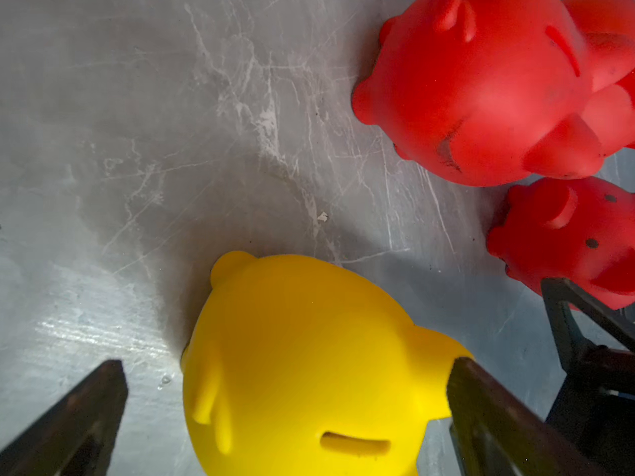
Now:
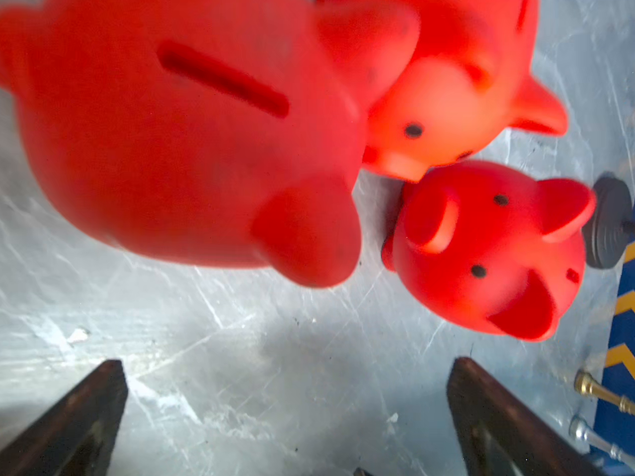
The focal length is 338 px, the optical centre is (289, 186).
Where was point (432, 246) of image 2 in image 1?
[554, 223]
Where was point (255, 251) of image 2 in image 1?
[538, 151]
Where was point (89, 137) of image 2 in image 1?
[495, 60]
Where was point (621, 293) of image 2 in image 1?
hidden
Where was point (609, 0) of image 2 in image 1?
out of view
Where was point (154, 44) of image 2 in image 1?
[541, 22]
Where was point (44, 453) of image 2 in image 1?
on the gripper
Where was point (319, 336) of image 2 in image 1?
[440, 286]
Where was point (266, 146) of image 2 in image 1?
[568, 89]
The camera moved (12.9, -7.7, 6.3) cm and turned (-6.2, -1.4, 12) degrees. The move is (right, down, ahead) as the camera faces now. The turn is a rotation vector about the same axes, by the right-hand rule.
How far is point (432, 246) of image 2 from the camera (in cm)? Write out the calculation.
In image 1: (554, 223)
Lens distortion: small
Without the rotation = (554, 223) rotated by (6.2, 1.4, -12) degrees = (566, 129)
Parallax in x = 566 - 432 = 134 px
Pixels from centre = 566 - 289 = 277 px
Depth = (focal length * move right - pixels from centre * move ahead) / parallax = (338 * 12.9 - 277 * 6.3) / 134 = (4360.2 - 1745.1) / 134 = 2615.1 / 134 = 19.5 cm
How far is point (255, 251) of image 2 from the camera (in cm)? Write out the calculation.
In image 1: (538, 151)
Lens distortion: small
Without the rotation = (538, 151) rotated by (6.2, 1.4, -12) degrees = (540, 58)
Parallax in x = 540 - 255 = 285 px
Pixels from centre = 540 - 289 = 251 px
Depth = (focal length * move right - pixels from centre * move ahead) / parallax = (338 * 12.9 - 251 * 6.3) / 285 = (4360.2 - 1581.3) / 285 = 2778.9 / 285 = 9.8 cm
